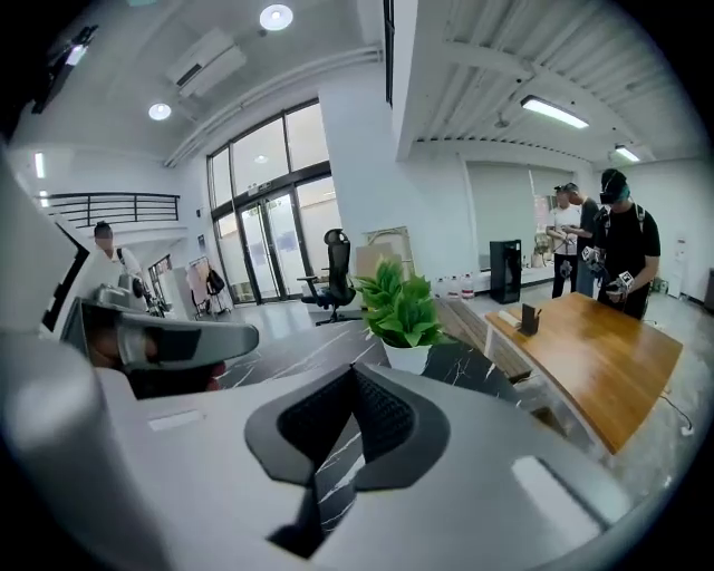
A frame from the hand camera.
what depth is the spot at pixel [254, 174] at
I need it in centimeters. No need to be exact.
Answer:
327 centimeters.
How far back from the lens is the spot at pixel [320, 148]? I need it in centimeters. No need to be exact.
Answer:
297 centimeters.
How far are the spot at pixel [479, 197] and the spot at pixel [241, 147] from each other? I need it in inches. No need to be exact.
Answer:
220 inches.
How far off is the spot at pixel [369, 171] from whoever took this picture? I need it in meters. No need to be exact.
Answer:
2.70 meters.
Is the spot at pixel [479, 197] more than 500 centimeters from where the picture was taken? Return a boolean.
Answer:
False
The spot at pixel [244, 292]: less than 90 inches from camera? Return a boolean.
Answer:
False
